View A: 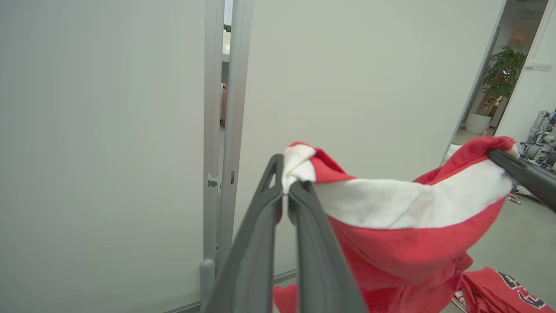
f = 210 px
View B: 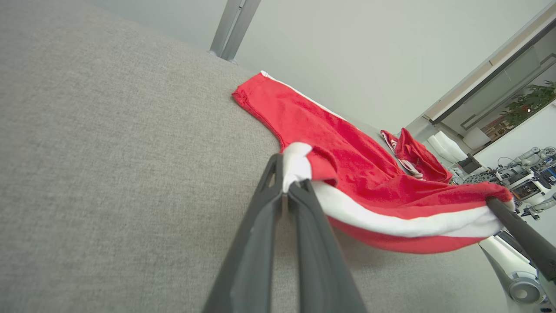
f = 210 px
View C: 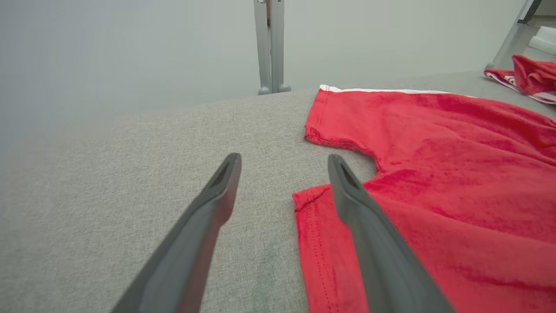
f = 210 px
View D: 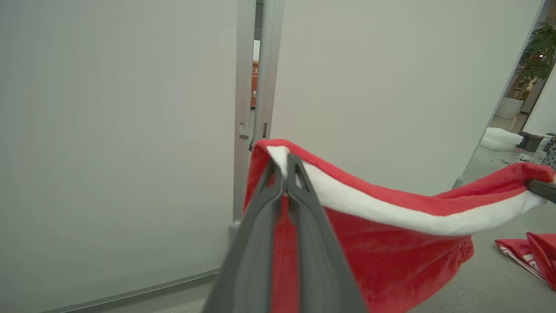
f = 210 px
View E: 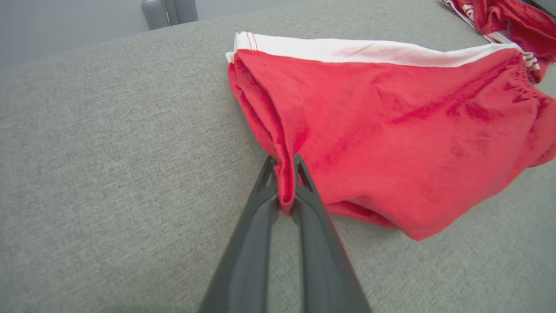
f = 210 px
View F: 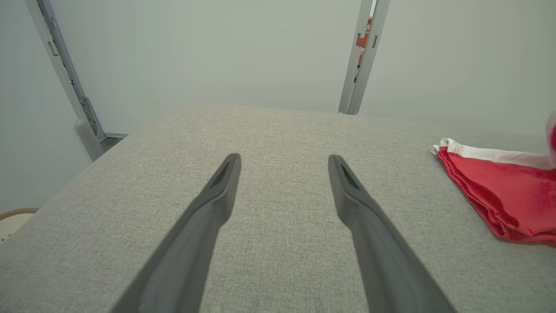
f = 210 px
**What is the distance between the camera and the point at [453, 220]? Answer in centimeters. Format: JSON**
{"answer_cm": 22.4}

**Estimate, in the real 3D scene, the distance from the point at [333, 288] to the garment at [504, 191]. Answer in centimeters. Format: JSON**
{"answer_cm": 25.0}

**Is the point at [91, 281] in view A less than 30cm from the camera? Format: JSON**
{"answer": false}

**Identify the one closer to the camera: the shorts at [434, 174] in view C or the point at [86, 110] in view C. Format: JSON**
{"answer": "shorts at [434, 174] in view C"}

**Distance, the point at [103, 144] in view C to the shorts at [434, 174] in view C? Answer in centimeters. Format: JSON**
{"answer_cm": 37.8}

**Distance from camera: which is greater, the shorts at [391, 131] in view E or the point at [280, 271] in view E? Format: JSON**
{"answer": "shorts at [391, 131] in view E"}

